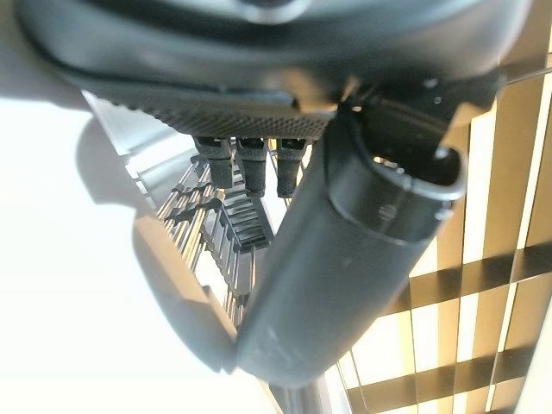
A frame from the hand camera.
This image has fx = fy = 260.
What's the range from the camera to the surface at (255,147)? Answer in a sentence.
Along the camera's viewing axis, the surface at (255,147) is 14.1 cm out.
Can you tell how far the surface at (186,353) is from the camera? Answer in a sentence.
The surface at (186,353) sits 9.1 cm from the camera.
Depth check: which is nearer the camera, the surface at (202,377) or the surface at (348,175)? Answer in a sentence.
In this photo, of the surface at (202,377) and the surface at (348,175), the one closer to the camera is the surface at (348,175).
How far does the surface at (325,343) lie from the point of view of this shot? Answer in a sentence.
Looking through the camera, the surface at (325,343) is about 7.8 cm away.
